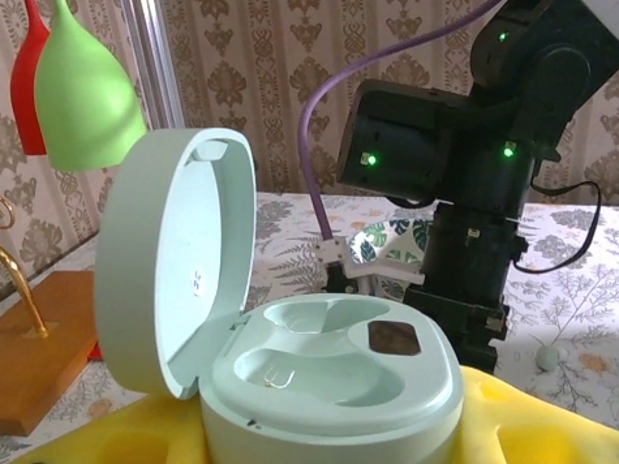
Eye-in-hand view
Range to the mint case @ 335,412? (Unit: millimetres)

about 71 millimetres

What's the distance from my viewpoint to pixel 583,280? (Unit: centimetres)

about 50.4 centimetres

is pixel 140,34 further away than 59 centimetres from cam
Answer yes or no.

yes

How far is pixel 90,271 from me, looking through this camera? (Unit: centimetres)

about 58.8 centimetres

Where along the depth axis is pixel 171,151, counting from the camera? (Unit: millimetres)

about 85 millimetres

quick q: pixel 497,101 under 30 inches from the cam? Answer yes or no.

yes

